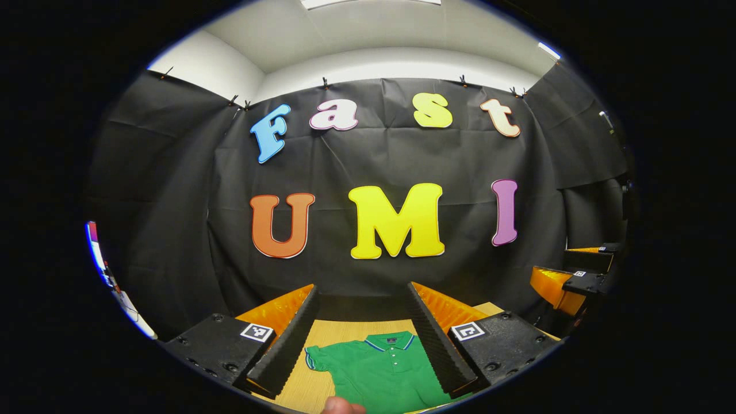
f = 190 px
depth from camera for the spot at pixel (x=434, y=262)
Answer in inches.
25.1
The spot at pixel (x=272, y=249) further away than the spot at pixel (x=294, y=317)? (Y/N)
Y
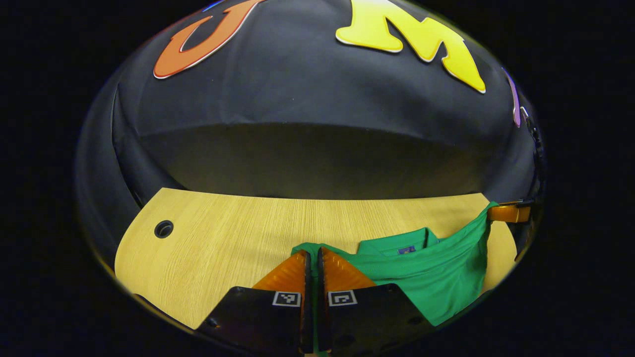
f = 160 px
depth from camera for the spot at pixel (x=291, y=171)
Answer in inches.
9.6
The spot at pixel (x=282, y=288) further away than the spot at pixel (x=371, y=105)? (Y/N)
N
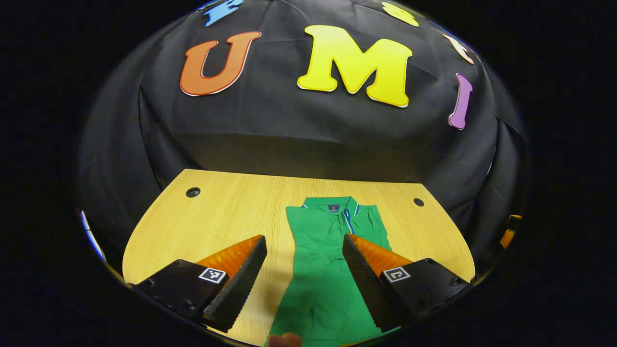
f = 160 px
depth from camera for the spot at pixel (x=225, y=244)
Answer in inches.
11.1
